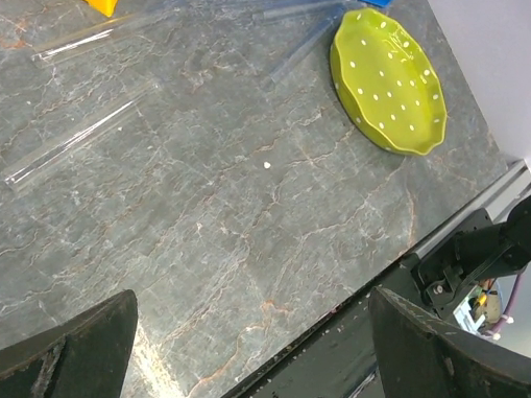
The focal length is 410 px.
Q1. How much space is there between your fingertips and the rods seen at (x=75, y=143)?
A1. Approximately 8.5 inches

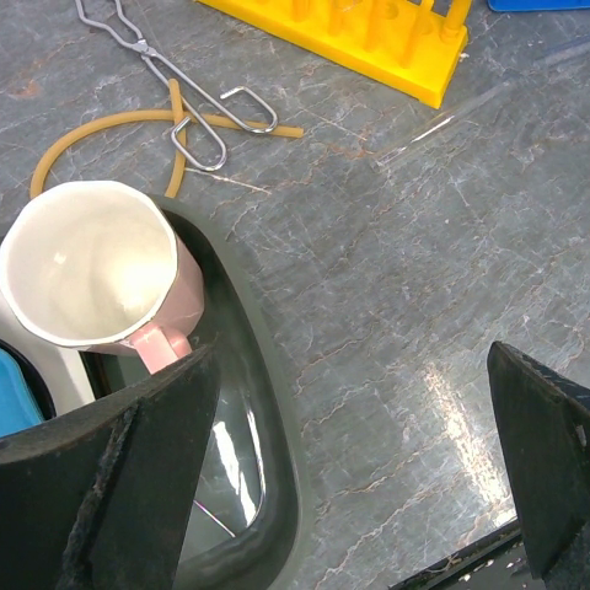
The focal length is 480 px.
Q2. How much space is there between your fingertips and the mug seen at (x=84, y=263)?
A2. Approximately 7.2 inches

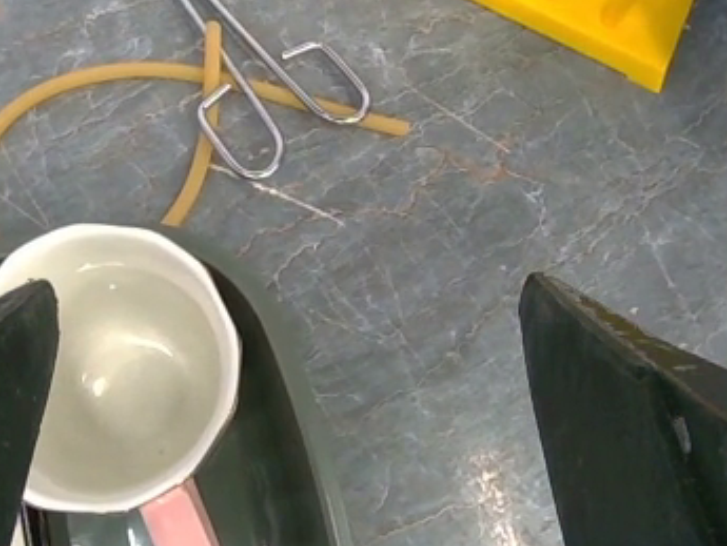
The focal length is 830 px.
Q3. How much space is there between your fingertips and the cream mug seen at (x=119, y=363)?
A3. Approximately 4.4 inches

